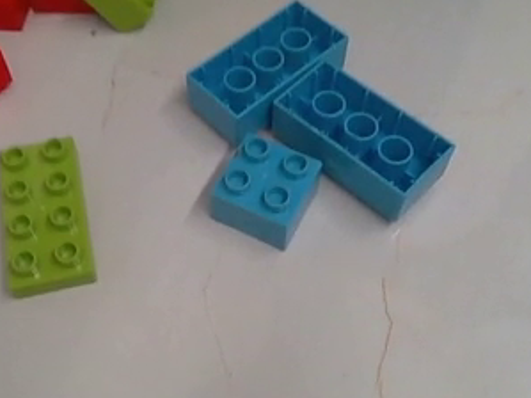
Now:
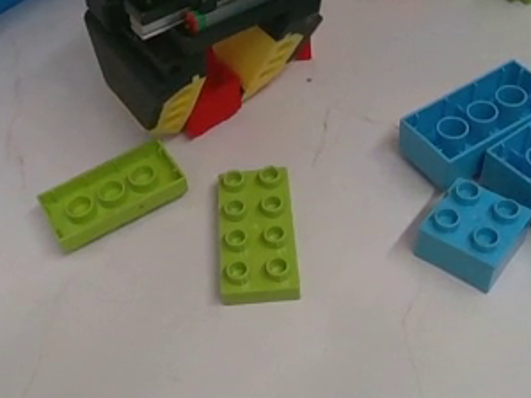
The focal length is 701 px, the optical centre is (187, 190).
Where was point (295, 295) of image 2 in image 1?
[91, 279]
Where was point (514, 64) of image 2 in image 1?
[297, 5]
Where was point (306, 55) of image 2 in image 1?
[83, 8]
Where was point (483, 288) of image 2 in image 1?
[281, 247]
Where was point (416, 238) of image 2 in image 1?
[211, 203]
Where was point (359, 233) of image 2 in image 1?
[154, 201]
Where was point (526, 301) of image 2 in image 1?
[321, 255]
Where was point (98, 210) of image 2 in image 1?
out of view
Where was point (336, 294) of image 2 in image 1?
[134, 271]
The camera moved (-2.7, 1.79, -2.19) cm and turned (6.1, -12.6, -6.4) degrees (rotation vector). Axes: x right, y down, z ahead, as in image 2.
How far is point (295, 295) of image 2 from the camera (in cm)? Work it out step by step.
Match in image 1: (91, 279)
Lens distortion: small
Without the rotation = (91, 279) rotated by (-6.1, 12.6, 6.4) degrees = (232, 353)
Shift in x = 232 − 295 = -63 px
Pixels from centre = 232 − 187 = 45 px
Depth = (focal length × move right − pixels from centre × move ahead) / shift = (701 × (-2.7) − 45 × (-2.19)) / (-63) = (-1892.7 − (-98.55)) / (-63) = -1794.15 / (-63) = 28.5 cm
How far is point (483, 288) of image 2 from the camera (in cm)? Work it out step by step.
Match in image 1: (281, 247)
Lens distortion: small
Without the rotation = (281, 247) rotated by (-6.1, 12.6, 6.4) degrees = (436, 349)
Shift in y = 349 − 288 = 61 px
Pixels from centre = 349 − 190 = 159 px
Depth = (focal length × move down − pixels from centre × move ahead) / shift = (701 × 1.79 − 159 × (-2.19)) / 61 = (1254.79 − (-348.21)) / 61 = 1603 / 61 = 26.3 cm
